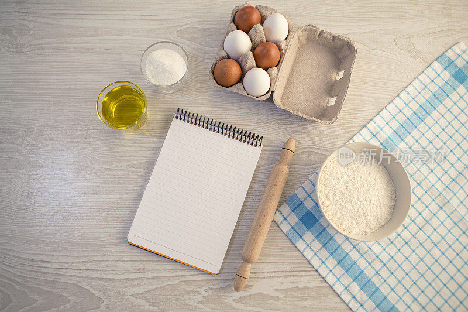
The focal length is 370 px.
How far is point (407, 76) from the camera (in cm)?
61.9
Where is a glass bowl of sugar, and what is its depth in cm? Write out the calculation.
Position in the image: (165, 66)
Edge pixels: (155, 43), (176, 91)
Size in the image = sqrt((176 - 155)^2 + (91 - 43)^2) = 52 px
Actual size ≈ 8.4 cm
Distance = focal length * actual size / size in the image = 370 * 8.4 / 52 = 59.8 cm
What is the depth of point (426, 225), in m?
0.566
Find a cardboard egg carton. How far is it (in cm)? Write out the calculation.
Position in the image: (299, 68)
Edge pixels: (222, 39), (347, 87)
Size in the image = sqrt((347 - 222)^2 + (87 - 39)^2) = 134 px
Actual size ≈ 22.1 cm
Distance = focal length * actual size / size in the image = 370 * 22.1 / 134 = 61.0 cm
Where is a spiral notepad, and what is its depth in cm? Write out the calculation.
Position in the image: (196, 191)
Edge pixels: (170, 258), (222, 123)
Size in the image = sqrt((222 - 170)^2 + (258 - 123)^2) = 145 px
Actual size ≈ 22.8 cm
Distance = focal length * actual size / size in the image = 370 * 22.8 / 145 = 58.2 cm
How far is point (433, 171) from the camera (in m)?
0.584
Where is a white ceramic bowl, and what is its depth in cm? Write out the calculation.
Position in the image: (397, 182)
Edge pixels: (363, 143), (390, 233)
Size in the image = sqrt((390 - 363)^2 + (233 - 143)^2) = 94 px
Actual size ≈ 13.5 cm
Distance = focal length * actual size / size in the image = 370 * 13.5 / 94 = 53.1 cm
